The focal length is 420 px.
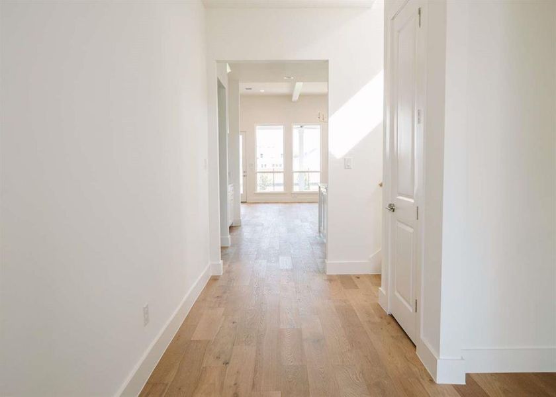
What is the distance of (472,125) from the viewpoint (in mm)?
2223

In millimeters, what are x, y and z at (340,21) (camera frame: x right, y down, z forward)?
(640, -1813, 4320)

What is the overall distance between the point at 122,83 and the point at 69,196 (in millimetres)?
731

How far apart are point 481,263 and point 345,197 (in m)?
2.25

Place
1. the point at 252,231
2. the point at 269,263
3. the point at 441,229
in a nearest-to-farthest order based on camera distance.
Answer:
the point at 441,229, the point at 269,263, the point at 252,231

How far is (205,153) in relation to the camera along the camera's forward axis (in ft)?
13.9

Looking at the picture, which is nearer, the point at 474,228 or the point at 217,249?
the point at 474,228

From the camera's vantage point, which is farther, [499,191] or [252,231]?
[252,231]

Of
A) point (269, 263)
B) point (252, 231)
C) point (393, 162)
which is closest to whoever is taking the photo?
point (393, 162)

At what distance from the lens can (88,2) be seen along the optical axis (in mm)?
1597

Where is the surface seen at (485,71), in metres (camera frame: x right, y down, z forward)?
(1.09, -0.67, 2.21)

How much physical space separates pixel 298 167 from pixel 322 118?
5.48ft

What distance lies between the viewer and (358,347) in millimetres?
2668

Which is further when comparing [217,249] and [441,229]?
[217,249]

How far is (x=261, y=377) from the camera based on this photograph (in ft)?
7.50

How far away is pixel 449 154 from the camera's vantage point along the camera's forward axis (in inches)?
83.4

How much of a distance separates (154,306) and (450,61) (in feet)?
6.82

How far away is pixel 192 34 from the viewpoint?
3.64 metres

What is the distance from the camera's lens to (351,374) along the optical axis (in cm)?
230

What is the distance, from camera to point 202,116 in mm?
4109

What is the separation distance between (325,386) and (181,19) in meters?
2.74

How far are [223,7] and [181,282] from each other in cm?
280

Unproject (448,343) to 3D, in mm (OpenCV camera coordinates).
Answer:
(884, 750, 2189)
